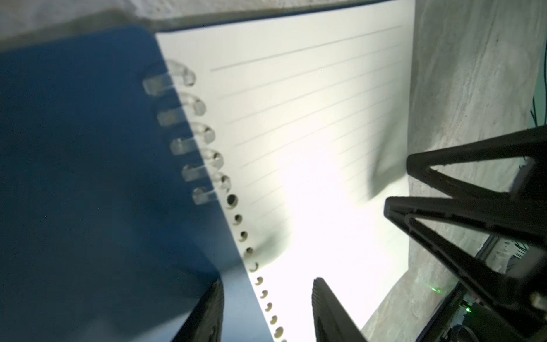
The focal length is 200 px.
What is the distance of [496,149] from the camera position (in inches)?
4.86

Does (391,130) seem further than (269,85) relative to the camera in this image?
Yes

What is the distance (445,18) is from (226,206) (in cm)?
20.3

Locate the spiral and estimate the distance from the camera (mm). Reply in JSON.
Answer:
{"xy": [185, 116], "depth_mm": 73}

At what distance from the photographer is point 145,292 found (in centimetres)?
8.0

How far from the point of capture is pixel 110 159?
64 mm

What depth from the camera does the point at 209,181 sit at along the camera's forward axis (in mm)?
84

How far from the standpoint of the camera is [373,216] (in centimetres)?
15.5

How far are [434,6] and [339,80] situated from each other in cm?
10.4

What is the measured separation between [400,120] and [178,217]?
0.517 ft

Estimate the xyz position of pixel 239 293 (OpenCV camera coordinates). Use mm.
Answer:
(-18, 62, 105)

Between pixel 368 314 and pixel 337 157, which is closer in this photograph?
pixel 337 157

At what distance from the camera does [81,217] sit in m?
0.06

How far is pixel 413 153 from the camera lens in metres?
0.17

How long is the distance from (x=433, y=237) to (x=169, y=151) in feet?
0.50

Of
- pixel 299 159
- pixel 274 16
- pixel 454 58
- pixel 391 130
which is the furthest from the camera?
pixel 454 58

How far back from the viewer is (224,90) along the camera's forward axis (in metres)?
0.08

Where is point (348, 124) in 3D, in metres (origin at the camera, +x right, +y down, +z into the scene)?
(0.044, -0.025, 0.118)
